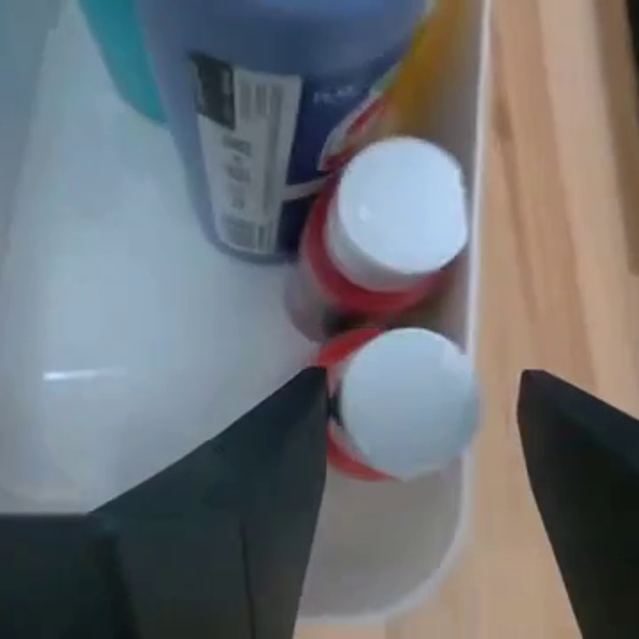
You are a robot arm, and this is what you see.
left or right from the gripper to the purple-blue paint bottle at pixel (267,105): left
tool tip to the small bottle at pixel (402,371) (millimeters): 13
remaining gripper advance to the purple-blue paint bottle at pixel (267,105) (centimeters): 1.2
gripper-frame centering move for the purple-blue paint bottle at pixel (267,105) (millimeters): left by 30, up by 56
